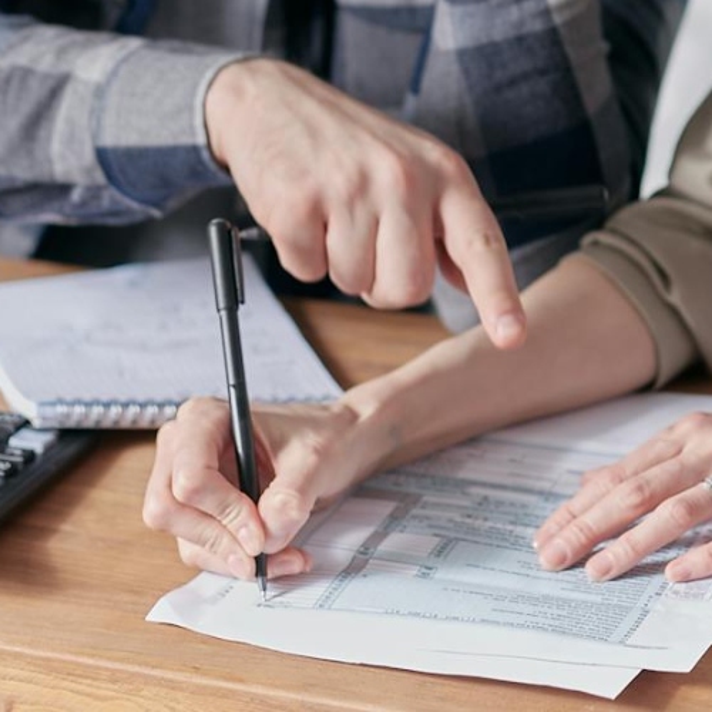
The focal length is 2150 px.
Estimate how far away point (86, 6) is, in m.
1.177
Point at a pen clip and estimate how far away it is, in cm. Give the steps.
Pixel: (238, 265)
Opposite edges: (234, 227), (241, 304)
Span in the image = sqrt((241 - 234)**2 + (304 - 227)**2) = 77 px
True span ~ 3.0 cm
Distance from the camera = focal length * true span / span in the image = 2150 * 3.0 / 77 = 83.8 cm
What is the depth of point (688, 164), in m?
1.012
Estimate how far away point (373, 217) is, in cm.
87.0
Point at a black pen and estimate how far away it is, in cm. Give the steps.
Pixel: (237, 362)
Opposite edges: (220, 220), (262, 598)
Span in the image = sqrt((262 - 220)**2 + (598 - 220)**2) = 380 px
True span ~ 14.6 cm
Distance from the camera = focal length * true span / span in the image = 2150 * 14.6 / 380 = 82.6 cm
